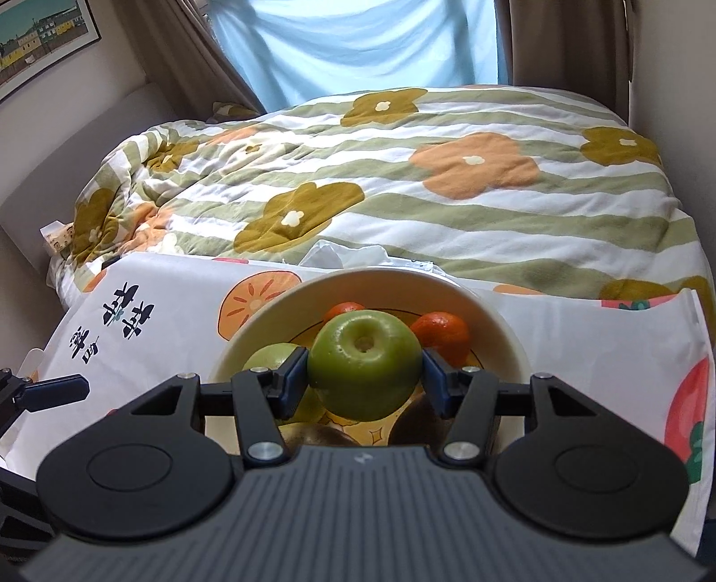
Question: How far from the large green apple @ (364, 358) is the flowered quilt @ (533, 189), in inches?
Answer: 23.9

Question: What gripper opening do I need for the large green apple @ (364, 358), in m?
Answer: 0.043

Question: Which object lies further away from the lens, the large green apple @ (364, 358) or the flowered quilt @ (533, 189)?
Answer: flowered quilt

